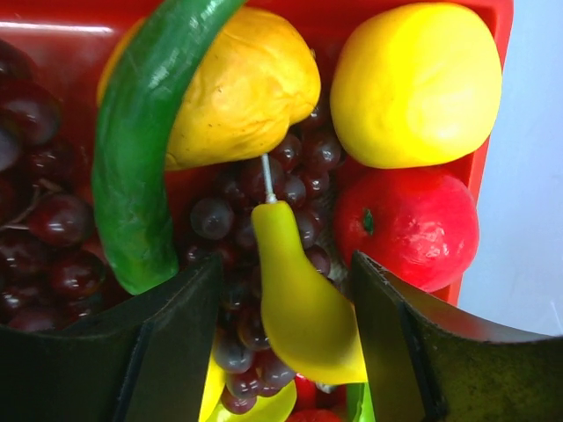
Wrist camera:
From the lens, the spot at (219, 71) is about 12.3 centimetres away.
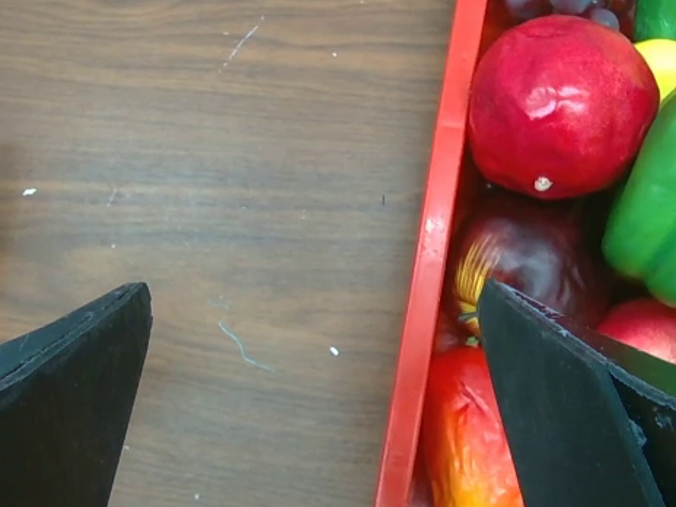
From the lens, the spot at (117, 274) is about 33.8 centimetres away.
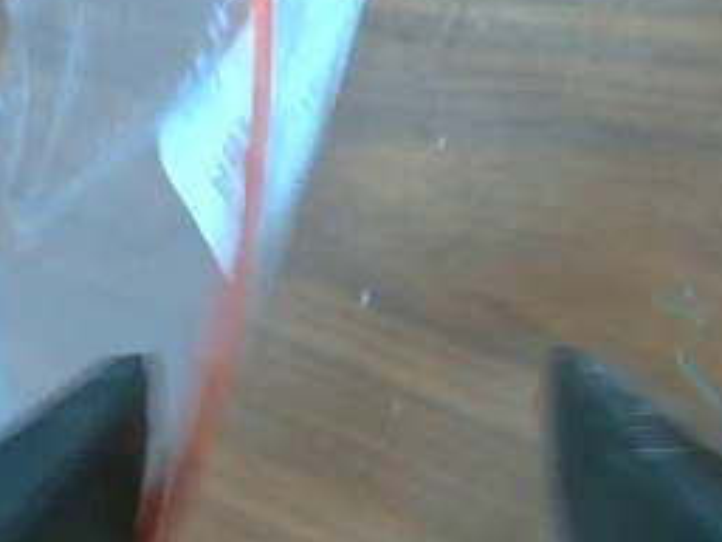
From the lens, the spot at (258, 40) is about 30.9 centimetres away.
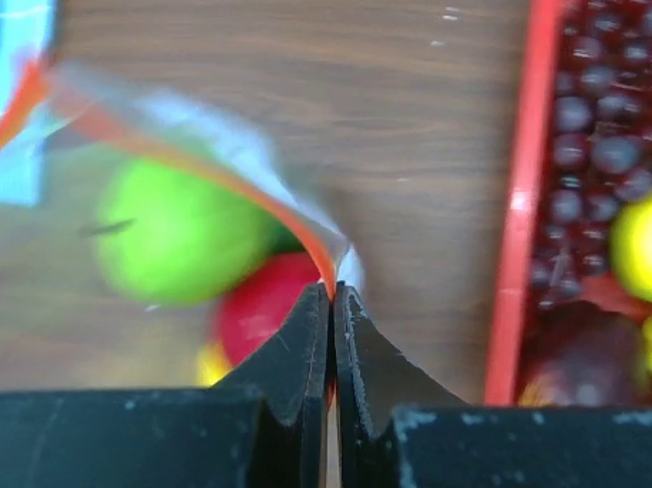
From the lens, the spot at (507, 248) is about 29.8 centimetres away.
